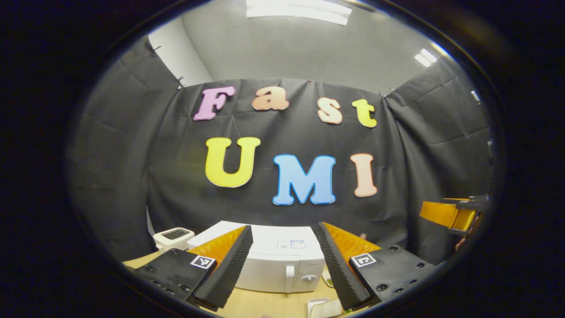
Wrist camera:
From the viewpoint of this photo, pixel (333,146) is 33.8 inches away.
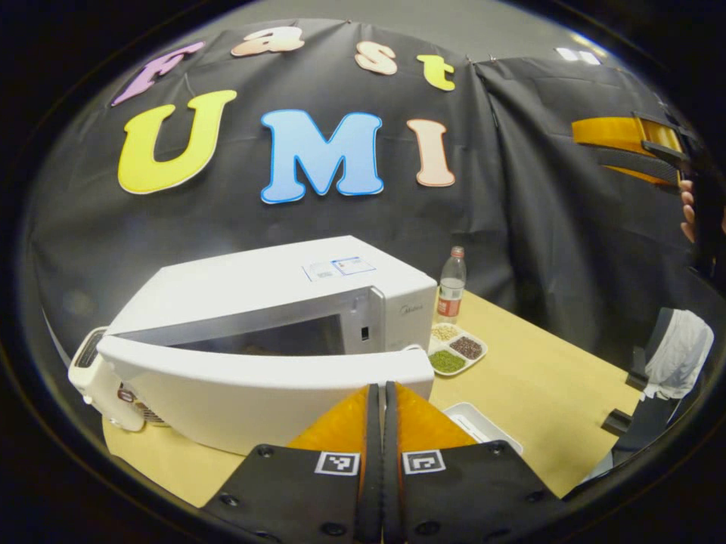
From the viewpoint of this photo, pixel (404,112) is 26.6 inches away.
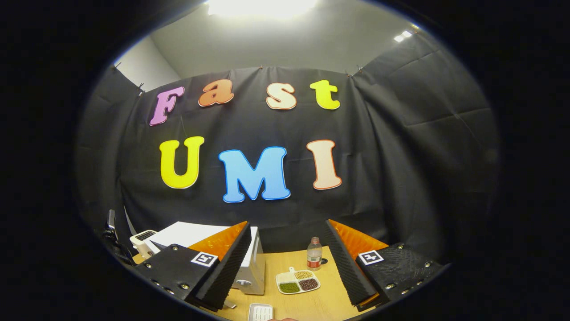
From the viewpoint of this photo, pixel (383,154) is 25.7 inches away.
